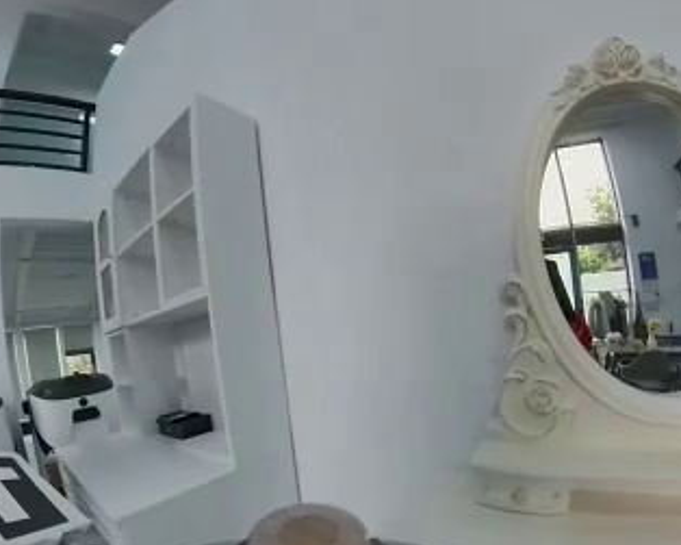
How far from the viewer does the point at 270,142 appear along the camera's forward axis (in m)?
1.099

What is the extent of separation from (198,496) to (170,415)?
64.3 cm

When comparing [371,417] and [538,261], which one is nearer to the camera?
[538,261]

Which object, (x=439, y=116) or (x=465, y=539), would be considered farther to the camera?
(x=439, y=116)

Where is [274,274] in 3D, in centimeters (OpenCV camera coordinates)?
(-20.9, 0.3, 105.0)

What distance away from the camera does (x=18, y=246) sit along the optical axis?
241.4 cm

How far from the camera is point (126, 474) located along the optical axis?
2.413 ft

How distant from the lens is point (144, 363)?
4.008 ft

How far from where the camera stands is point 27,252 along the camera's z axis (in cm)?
262.8

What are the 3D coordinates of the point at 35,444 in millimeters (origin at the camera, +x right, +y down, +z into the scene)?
(-1869, 895, 1321)

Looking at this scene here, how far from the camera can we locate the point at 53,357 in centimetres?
371.3

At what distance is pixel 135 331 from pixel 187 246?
0.485m

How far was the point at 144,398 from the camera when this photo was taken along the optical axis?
1175 millimetres

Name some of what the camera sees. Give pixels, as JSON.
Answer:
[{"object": "oval mirror", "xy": [656, 237]}]

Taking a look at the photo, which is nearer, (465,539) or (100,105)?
(465,539)

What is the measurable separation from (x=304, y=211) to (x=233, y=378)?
0.522 m

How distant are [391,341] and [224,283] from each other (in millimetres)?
484

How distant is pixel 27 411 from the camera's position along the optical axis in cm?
138.9
